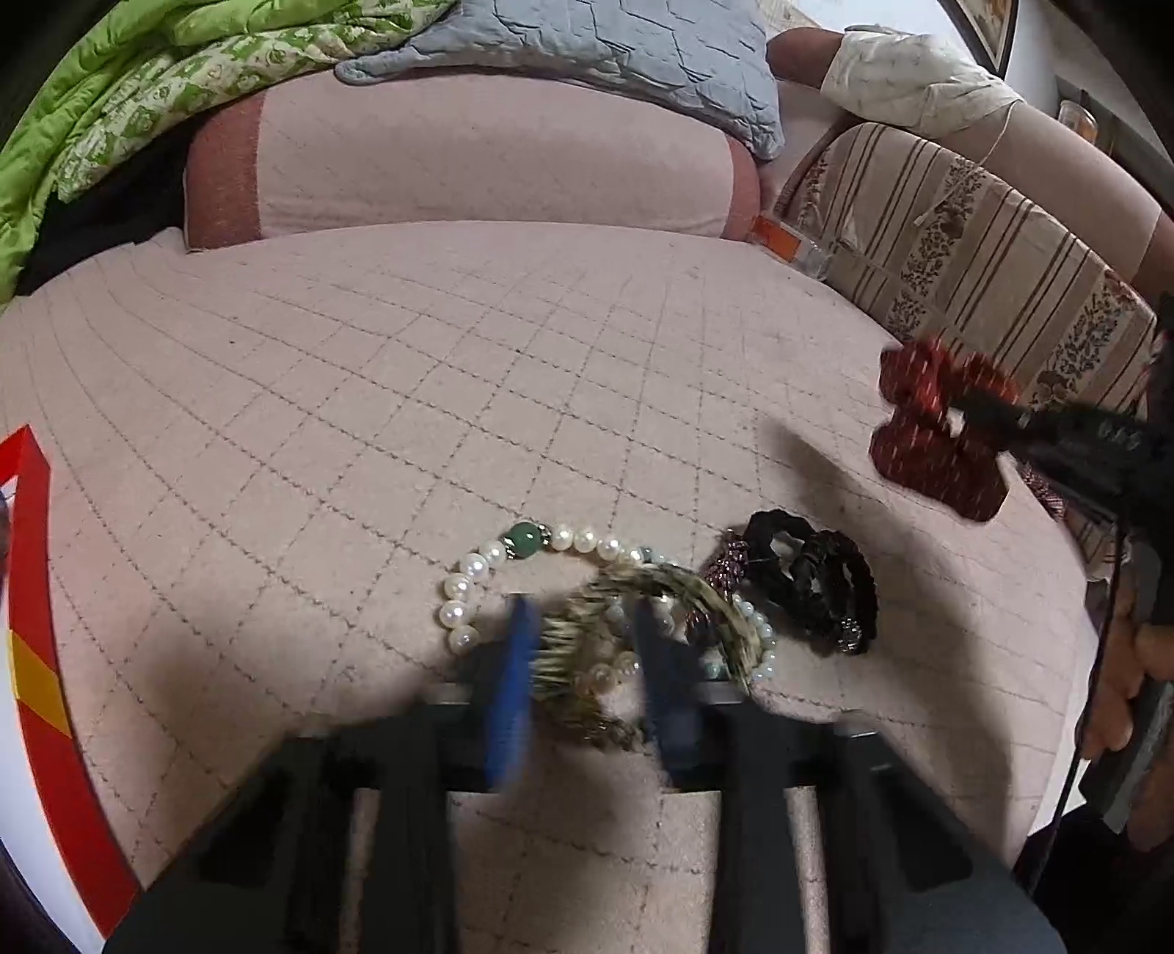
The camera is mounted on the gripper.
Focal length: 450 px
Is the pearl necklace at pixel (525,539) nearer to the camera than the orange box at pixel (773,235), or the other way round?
The pearl necklace is closer to the camera.
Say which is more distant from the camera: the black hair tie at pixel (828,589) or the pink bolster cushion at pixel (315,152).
It's the pink bolster cushion.
